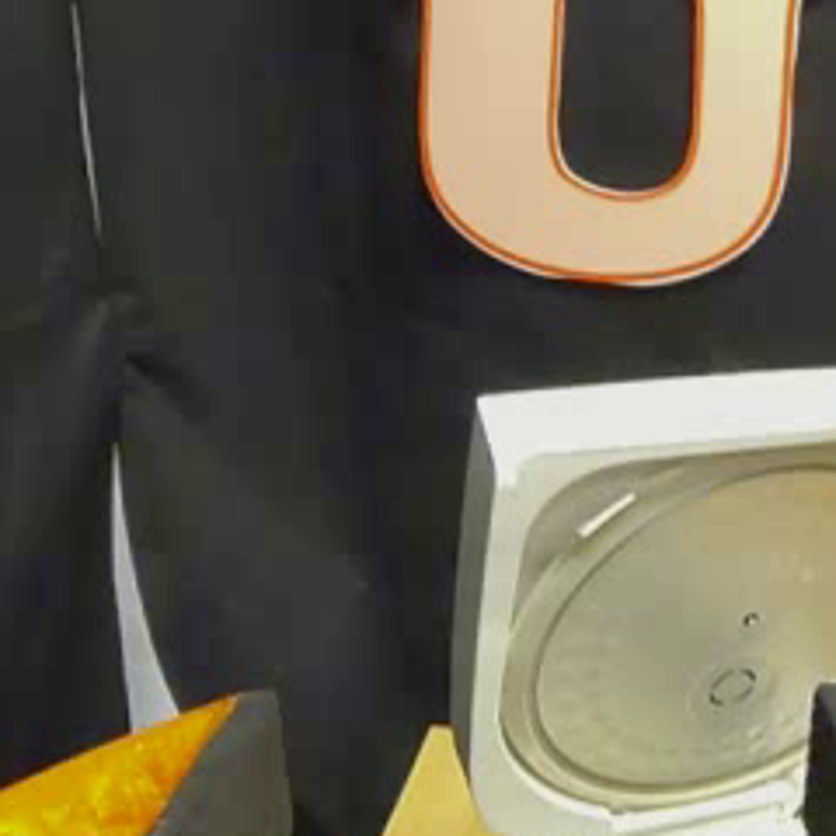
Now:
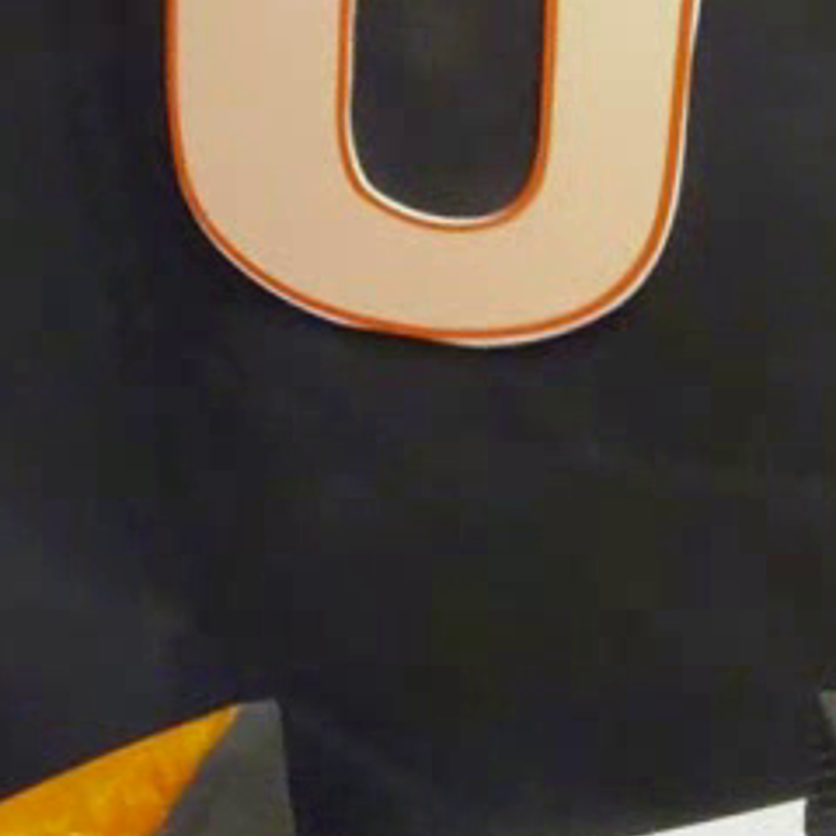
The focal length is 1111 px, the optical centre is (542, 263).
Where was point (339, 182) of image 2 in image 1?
[547, 169]
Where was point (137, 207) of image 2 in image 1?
[376, 194]
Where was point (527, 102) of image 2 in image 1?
[682, 110]
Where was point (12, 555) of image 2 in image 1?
[242, 487]
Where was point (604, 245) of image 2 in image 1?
[734, 209]
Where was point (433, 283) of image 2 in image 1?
[611, 240]
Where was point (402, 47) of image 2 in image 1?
[593, 73]
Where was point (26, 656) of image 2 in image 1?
[240, 582]
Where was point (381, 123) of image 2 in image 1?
[578, 127]
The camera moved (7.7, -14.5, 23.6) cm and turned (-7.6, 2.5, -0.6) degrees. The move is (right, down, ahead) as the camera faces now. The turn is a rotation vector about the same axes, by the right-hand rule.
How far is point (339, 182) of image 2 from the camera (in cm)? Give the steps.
Same point in image 1: (547, 169)
Lens distortion: too large to triangulate
Depth by eye ≈ 58.2 cm
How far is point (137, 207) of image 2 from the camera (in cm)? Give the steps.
Same point in image 1: (376, 194)
Lens distortion: too large to triangulate
Depth by eye ≈ 62.8 cm
